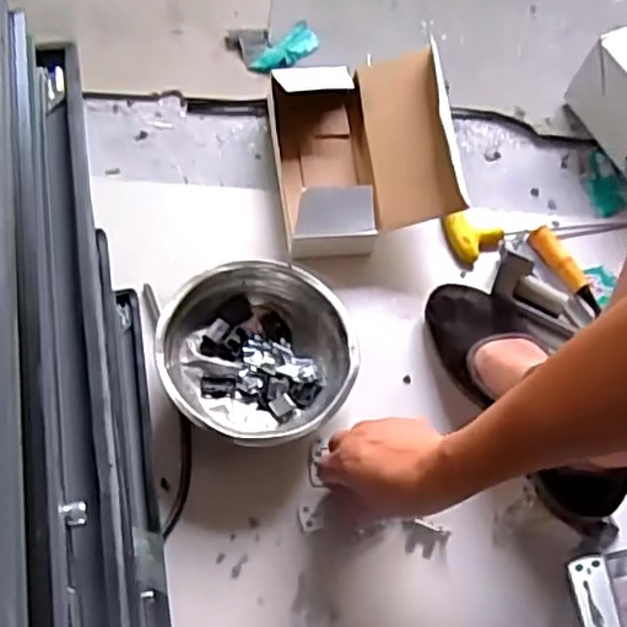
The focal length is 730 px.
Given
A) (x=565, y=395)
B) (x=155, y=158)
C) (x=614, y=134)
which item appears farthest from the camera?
(x=614, y=134)

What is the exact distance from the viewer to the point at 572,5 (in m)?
1.034

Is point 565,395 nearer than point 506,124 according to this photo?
Yes

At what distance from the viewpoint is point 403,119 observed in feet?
2.719

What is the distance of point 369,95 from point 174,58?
254 millimetres

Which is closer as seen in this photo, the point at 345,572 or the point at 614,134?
the point at 345,572

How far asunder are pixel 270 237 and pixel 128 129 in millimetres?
210

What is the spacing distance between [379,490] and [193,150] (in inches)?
18.82

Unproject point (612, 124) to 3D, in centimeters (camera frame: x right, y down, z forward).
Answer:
(35.4, -22.5, 92.3)

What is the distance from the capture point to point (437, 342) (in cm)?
71.3

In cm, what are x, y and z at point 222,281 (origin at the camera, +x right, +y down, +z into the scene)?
(-9.1, -3.0, 70.5)

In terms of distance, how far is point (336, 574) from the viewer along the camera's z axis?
628 mm

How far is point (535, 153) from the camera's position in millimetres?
898

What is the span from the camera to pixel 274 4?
0.968 m

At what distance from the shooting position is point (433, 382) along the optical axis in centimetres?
72.7

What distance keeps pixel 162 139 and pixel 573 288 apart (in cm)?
48.6

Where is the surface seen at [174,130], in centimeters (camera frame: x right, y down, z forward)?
(-16.7, -21.5, 86.2)

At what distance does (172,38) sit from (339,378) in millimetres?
517

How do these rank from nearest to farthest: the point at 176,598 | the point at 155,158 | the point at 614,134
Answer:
the point at 176,598
the point at 155,158
the point at 614,134

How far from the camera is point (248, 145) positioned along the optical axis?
2.832ft

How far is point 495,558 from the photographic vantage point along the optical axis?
656 mm

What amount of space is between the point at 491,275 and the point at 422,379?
144 millimetres

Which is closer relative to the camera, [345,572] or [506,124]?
[345,572]
